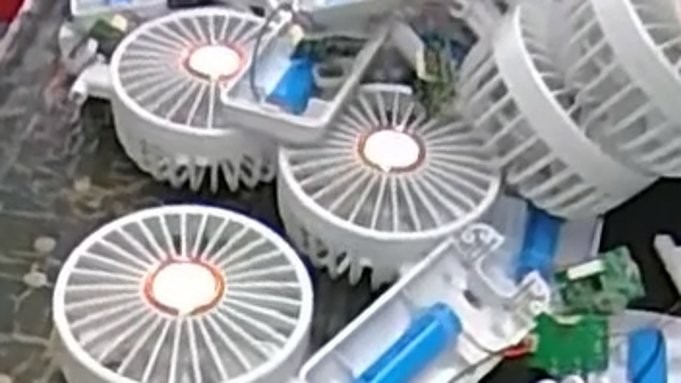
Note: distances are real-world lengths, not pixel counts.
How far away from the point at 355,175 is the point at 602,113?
99 millimetres

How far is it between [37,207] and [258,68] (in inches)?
4.35

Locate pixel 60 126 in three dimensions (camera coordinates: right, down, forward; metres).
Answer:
(-0.128, -0.030, 0.525)

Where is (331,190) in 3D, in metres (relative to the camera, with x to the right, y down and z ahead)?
(-0.004, 0.000, 0.460)

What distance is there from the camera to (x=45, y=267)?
0.459 meters

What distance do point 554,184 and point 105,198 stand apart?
18.9 cm

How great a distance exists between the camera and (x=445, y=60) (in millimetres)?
475

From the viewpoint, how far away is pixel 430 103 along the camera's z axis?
47.7 centimetres

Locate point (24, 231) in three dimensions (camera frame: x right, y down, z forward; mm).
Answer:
(-130, 16, 473)

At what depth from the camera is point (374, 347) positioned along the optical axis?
41.5cm

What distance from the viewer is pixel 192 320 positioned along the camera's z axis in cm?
39.1

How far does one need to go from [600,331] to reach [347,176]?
0.115 metres

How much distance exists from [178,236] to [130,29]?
0.128 meters

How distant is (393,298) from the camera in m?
0.418

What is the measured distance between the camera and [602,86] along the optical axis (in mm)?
420

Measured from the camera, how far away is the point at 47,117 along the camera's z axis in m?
0.528

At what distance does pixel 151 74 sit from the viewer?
19.73 inches

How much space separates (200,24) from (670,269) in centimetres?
22.9
